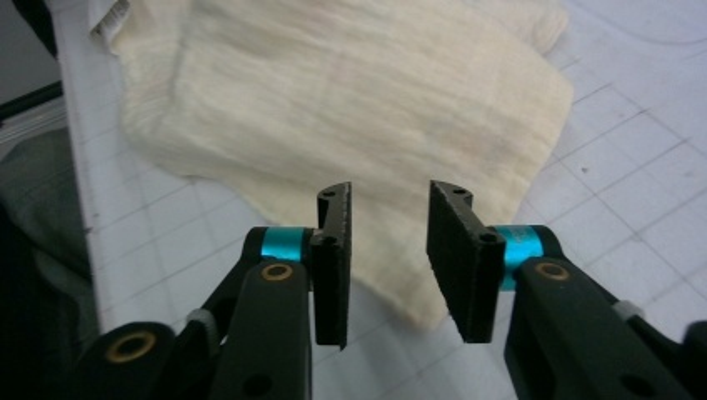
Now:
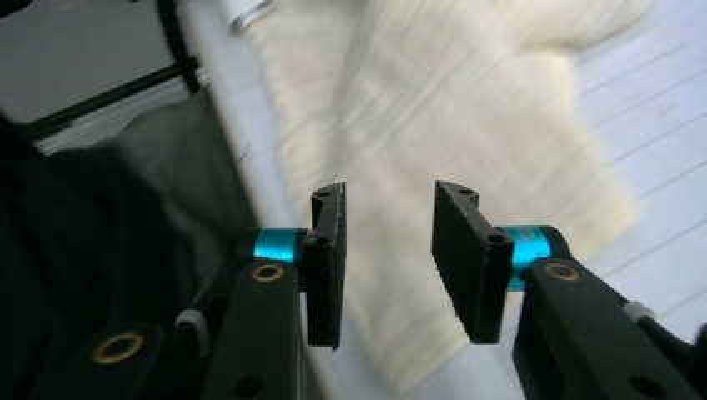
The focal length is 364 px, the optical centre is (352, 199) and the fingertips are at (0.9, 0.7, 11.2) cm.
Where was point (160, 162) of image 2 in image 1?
[38, 204]
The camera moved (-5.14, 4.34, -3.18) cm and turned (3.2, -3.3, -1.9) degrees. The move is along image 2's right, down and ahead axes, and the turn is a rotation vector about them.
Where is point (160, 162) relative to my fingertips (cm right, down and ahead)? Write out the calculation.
Match in image 1: (38, 204)
Lens distortion: small
With the camera's turn undone = (38, 204) rotated by (-3.2, 3.3, 1.9) degrees = (72, 214)
Parallax in x = 72 - 160 = -88 px
Pixels from centre = 72 - 352 = -280 px
Depth = (focal length · move right - pixels from centre · move ahead) / parallax = (364 · (-5.14) - (-280) · (-3.18)) / (-88) = (-1870.96 - 890.4) / (-88) = -2761.36 / (-88) = 31.4 cm
Right of the camera = (x - centre x) · depth / focal length = (160 - 352) · 31.4 / 364 = -16.6 cm
Down from the camera = (y - centre y) · depth / focal length = (162 - 199) · 31.4 / 364 = -3.2 cm
Offset = (right, down, depth) - fingertips = (-16.6, -3.2, 31.4) - (0.9, 0.7, 11.2) = (-17.5, -3.9, 20.2) cm
Would the fingertips close on that exact spot? no
